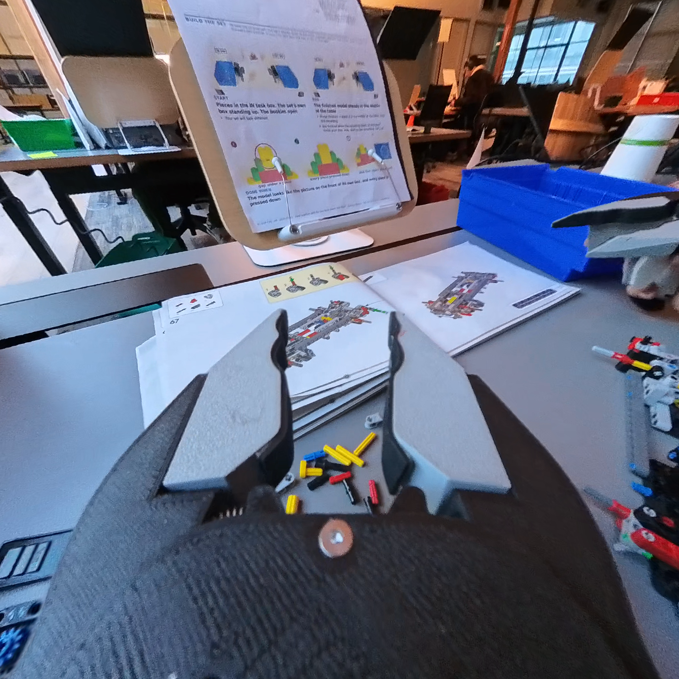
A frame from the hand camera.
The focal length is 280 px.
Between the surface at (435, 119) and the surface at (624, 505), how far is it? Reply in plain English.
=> Around 5111 mm.
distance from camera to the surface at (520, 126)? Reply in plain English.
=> Somewhere near 2825 mm.
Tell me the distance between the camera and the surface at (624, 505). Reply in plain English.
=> Roughly 188 mm.
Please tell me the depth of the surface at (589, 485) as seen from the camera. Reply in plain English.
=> Estimated at 198 mm.
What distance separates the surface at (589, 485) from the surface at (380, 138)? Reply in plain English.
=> I get 499 mm.
